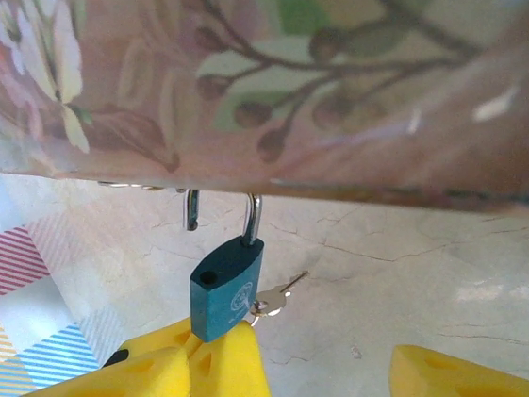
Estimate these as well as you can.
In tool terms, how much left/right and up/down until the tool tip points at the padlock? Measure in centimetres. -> The in-plane displacement between the gripper axis and the padlock amounts to 1.7 centimeters left and 1.5 centimeters up.
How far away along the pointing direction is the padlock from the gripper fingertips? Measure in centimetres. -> For the fingertips to be even with the padlock, the arm must advance 1.5 centimeters.
